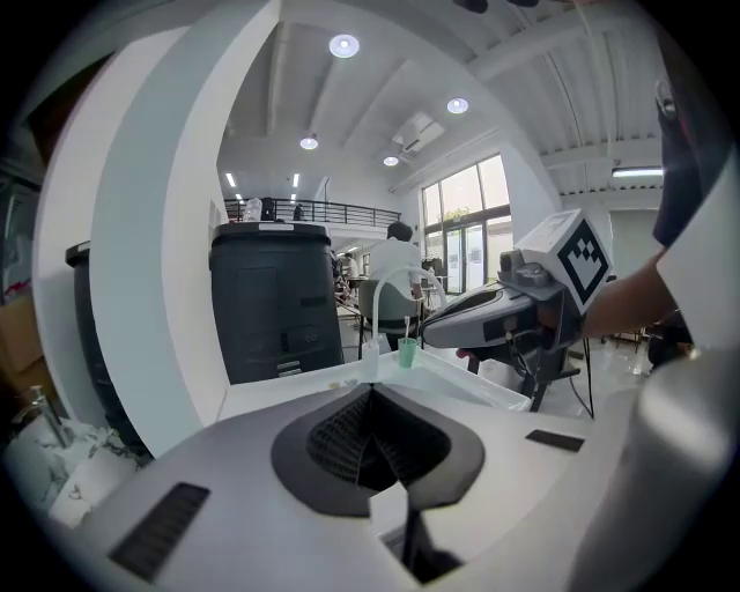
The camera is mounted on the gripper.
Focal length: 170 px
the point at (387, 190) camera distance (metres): 6.46
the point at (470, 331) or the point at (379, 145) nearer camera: point at (470, 331)
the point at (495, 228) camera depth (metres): 4.36
